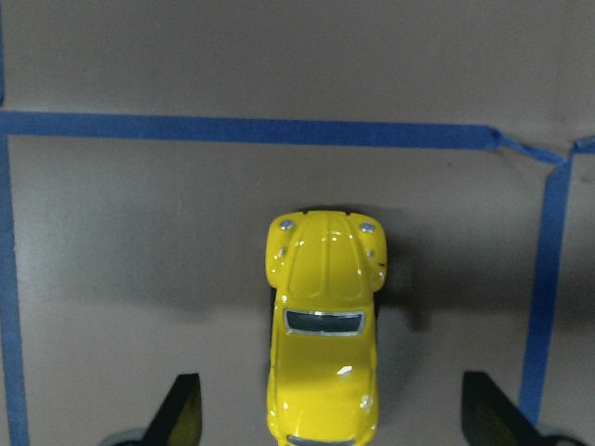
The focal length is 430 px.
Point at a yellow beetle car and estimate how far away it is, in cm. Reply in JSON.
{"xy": [323, 326], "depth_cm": 16.1}
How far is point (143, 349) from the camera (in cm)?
20.2
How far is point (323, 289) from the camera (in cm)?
16.3
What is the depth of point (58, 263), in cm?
19.7
